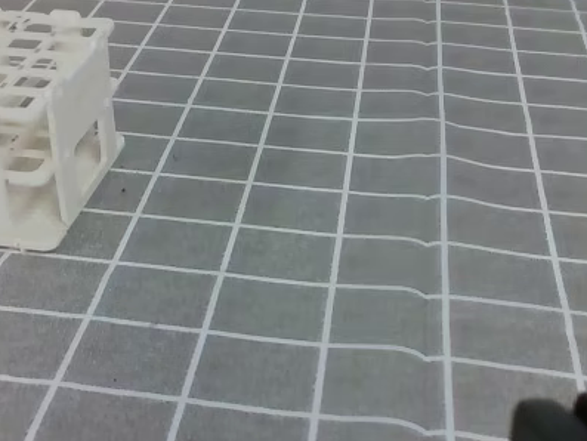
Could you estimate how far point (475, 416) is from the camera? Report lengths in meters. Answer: around 0.319 meters
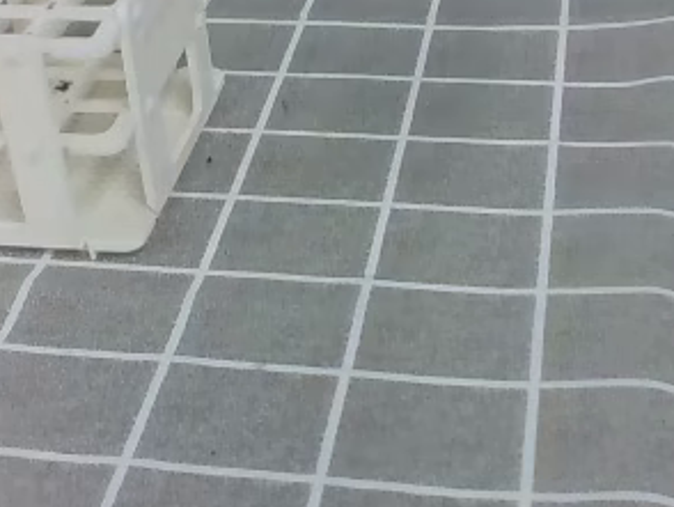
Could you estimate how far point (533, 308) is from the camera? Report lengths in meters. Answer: around 0.372 meters
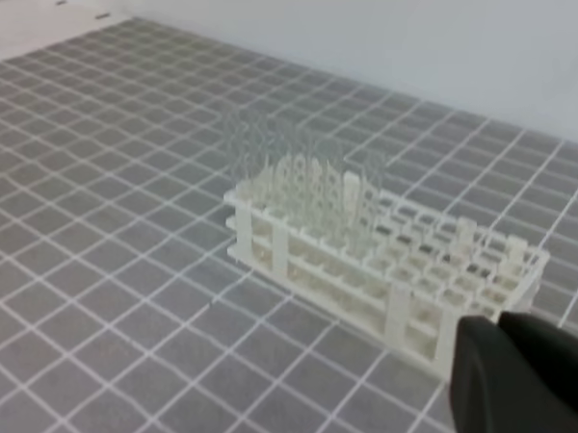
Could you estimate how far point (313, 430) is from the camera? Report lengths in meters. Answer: around 0.393 meters
